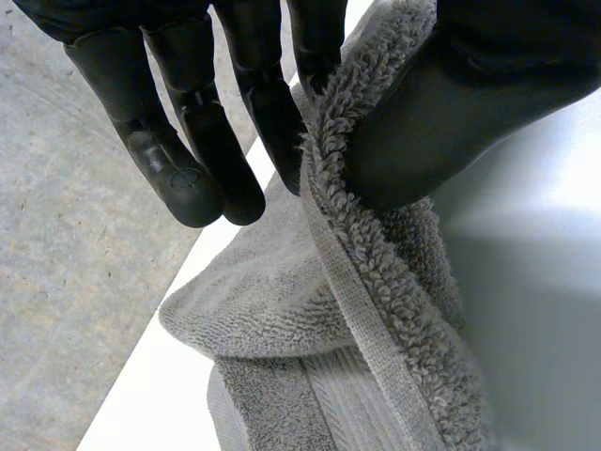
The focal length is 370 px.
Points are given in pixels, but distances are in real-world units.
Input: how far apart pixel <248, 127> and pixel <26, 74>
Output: About 36.6 cm
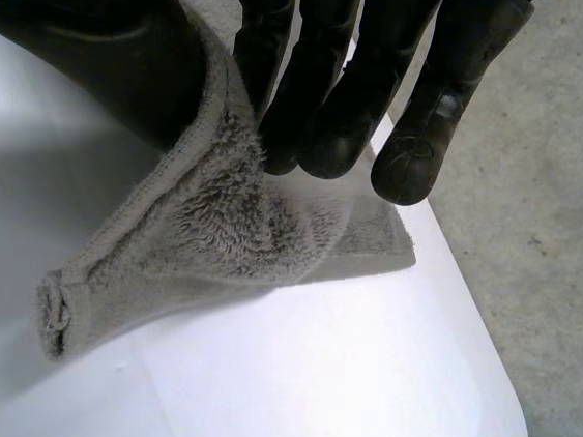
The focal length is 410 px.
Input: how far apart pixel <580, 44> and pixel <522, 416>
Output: About 50.2 cm
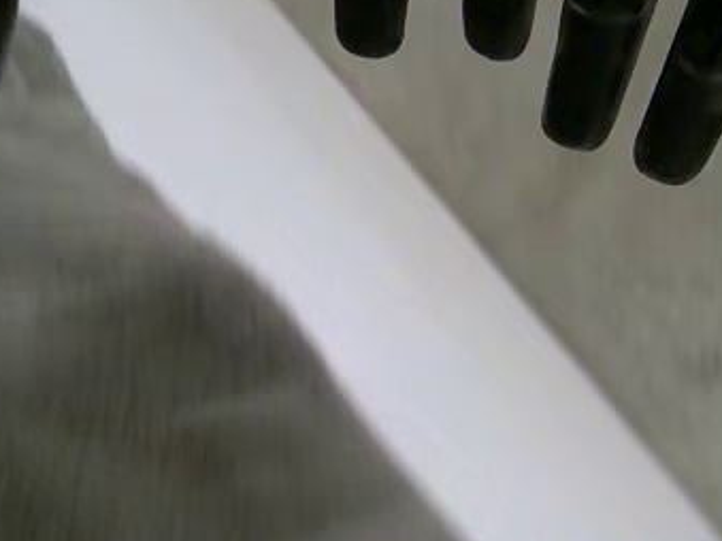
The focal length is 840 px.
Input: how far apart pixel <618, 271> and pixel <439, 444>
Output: About 25.9 cm
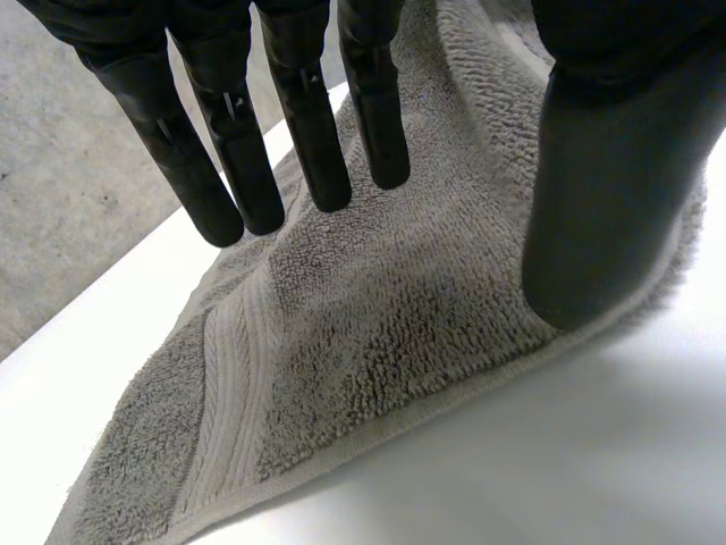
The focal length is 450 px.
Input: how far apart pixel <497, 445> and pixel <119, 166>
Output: About 69.3 cm
